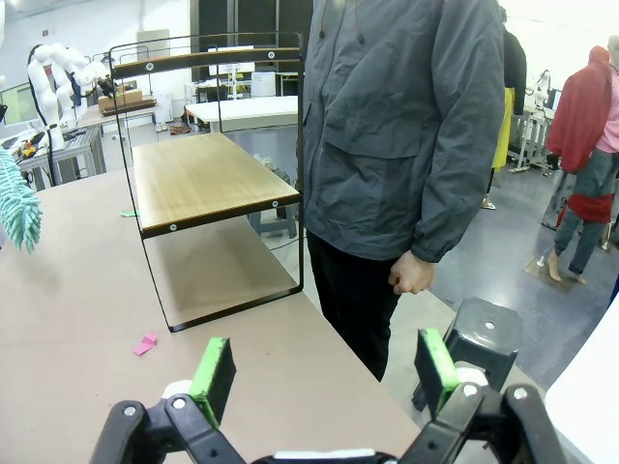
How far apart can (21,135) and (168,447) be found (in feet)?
11.042

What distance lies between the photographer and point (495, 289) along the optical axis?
1.782m

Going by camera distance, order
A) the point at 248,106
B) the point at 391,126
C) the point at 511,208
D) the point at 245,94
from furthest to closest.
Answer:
the point at 245,94 > the point at 511,208 > the point at 248,106 > the point at 391,126

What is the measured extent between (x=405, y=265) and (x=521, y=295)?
1564 mm

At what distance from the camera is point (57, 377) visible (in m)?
0.351

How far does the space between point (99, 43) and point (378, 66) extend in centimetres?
714.6

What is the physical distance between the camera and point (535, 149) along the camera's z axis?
13.371 feet

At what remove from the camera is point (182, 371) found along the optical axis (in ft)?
1.279

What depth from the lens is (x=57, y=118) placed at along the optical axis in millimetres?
1824

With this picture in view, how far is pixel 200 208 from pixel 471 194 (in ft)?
1.290

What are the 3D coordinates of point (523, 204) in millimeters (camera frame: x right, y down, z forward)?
(2018, -337, 2863)

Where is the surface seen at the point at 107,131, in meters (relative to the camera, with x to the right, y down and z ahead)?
(-2.732, -1.462, 4.016)

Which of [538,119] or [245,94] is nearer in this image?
[538,119]

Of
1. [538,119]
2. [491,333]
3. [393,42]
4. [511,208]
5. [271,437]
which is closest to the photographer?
[271,437]

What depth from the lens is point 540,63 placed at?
394.3cm

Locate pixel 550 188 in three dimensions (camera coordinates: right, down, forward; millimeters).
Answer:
(2736, -582, 3281)

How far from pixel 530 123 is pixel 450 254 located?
3.202 m

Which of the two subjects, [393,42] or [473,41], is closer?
[473,41]

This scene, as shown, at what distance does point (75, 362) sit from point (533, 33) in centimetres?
603.7

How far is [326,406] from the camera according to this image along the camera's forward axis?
0.358 meters

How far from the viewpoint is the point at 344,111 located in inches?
22.13

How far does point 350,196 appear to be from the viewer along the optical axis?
636 mm
